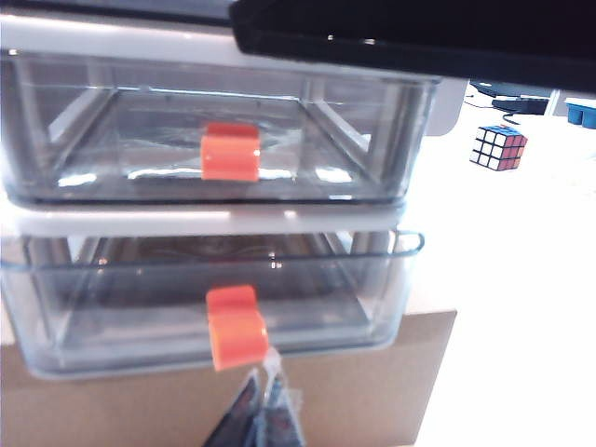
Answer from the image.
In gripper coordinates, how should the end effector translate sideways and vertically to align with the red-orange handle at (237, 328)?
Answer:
0.016 meters to the left, then 0.029 meters down
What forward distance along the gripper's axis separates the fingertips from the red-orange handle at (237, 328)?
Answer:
About 0.053 meters
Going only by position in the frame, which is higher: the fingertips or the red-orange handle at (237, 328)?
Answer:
The red-orange handle at (237, 328)
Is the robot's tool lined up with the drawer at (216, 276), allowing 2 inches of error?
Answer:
Yes
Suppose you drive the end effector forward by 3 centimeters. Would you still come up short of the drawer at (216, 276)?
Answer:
Yes
